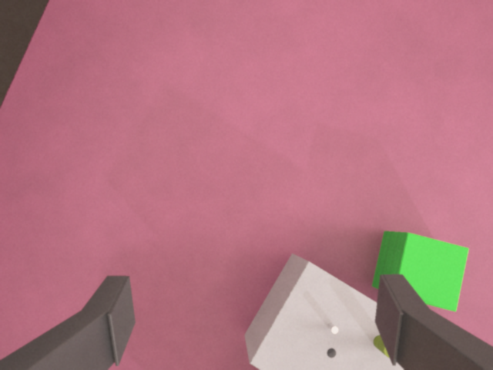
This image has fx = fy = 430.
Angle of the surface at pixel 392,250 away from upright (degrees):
0
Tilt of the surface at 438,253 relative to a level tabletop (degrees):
0
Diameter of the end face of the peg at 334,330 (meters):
0.005
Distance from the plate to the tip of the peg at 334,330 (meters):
0.011
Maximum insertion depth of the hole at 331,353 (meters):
0.010
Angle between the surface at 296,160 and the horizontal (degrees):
0
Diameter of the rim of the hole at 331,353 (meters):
0.007
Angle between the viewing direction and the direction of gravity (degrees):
6
